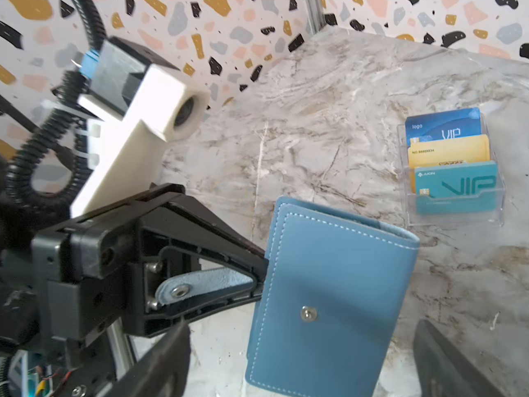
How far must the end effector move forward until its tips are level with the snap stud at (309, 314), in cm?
Still 4.2 cm.

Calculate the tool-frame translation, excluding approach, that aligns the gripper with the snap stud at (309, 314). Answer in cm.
The alignment correction needed for the snap stud at (309, 314) in the gripper frame is 0.5 cm to the right and 4.3 cm down.

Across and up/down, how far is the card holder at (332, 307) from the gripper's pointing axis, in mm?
Go 18 mm to the right and 37 mm down.

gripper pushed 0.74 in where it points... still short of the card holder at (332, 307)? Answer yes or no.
Yes.

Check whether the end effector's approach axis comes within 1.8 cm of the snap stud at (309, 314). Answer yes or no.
No.

